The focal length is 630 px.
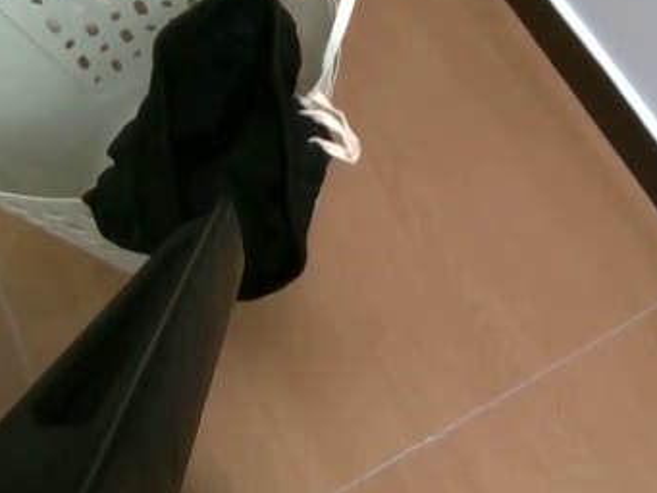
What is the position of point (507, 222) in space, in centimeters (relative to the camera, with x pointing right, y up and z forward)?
(24.7, 3.3, 83.9)

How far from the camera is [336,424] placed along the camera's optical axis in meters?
0.761

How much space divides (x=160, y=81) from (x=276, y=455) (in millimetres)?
456

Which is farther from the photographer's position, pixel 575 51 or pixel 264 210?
pixel 575 51

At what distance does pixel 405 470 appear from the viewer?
2.406ft

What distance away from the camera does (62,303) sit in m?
0.852

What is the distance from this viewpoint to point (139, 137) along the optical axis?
20.18 inches

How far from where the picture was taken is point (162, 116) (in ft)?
1.626

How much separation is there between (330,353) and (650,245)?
1.498 ft

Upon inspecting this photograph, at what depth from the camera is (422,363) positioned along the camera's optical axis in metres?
0.779

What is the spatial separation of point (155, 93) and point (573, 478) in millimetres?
609

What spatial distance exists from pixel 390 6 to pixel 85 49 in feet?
1.475

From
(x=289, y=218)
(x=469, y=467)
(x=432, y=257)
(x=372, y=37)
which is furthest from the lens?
(x=372, y=37)

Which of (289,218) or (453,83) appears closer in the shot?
(289,218)

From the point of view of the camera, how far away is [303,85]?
524 mm

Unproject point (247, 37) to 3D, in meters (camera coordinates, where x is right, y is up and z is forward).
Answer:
(-0.062, 0.169, 0.526)

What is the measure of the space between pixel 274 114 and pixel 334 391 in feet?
1.287

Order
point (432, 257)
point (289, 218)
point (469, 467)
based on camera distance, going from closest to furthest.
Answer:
point (289, 218), point (469, 467), point (432, 257)

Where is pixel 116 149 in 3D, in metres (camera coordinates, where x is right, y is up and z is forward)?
(-0.162, 0.076, 0.525)

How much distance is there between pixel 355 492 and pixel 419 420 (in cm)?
11.0

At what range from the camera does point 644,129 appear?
2.575 feet

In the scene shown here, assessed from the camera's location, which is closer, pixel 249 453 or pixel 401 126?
pixel 249 453

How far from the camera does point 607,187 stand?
0.847 meters
